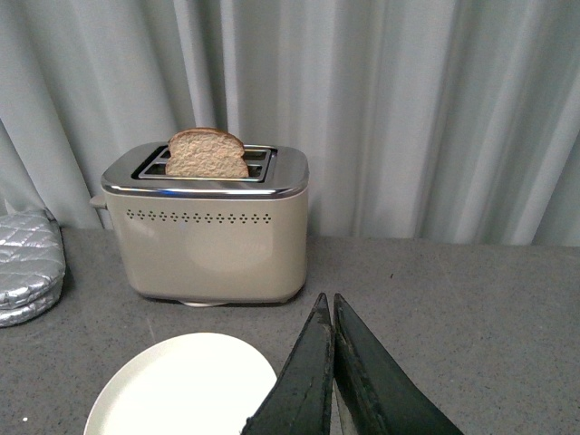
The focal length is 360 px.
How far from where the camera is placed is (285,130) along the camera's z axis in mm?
622

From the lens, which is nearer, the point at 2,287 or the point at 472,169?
the point at 2,287

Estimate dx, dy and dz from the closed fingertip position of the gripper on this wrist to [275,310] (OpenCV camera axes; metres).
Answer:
(-0.028, 0.098, 0.393)

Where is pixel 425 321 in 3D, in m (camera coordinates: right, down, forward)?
(0.179, 0.132, 0.477)

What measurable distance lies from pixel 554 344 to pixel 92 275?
0.648 meters

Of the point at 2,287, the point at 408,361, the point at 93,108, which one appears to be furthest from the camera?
the point at 93,108

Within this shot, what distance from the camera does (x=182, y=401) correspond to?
376mm

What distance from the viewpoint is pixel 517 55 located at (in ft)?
1.607

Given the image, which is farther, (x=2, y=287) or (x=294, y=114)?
(x=294, y=114)

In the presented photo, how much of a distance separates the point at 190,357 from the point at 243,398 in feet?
0.273

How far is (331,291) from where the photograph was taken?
0.526 metres

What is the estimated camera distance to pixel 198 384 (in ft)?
1.289

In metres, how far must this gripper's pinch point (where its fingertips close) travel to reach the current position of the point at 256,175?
0.354

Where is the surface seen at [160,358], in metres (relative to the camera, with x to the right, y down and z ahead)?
(-0.149, 0.157, 0.413)

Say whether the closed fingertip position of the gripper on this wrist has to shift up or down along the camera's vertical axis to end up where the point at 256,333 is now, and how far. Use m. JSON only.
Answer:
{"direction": "down", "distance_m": 0.119}

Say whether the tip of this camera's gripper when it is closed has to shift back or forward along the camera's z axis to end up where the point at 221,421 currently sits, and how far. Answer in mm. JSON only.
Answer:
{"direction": "forward", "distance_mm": 257}

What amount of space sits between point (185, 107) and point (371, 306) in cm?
42.1

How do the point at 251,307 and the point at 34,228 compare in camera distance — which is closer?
the point at 251,307

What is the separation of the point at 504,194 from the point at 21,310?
76.1 cm

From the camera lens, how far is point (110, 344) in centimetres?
44.2

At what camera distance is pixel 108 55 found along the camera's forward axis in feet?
1.659

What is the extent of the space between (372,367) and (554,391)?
0.445m

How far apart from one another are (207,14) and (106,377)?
492 mm

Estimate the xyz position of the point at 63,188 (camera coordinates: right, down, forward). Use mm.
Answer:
(-394, -59, 622)

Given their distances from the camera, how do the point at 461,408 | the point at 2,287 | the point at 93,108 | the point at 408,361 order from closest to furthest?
the point at 461,408 → the point at 408,361 → the point at 2,287 → the point at 93,108

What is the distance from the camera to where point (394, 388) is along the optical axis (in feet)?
0.215

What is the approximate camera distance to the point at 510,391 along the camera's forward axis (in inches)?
15.32
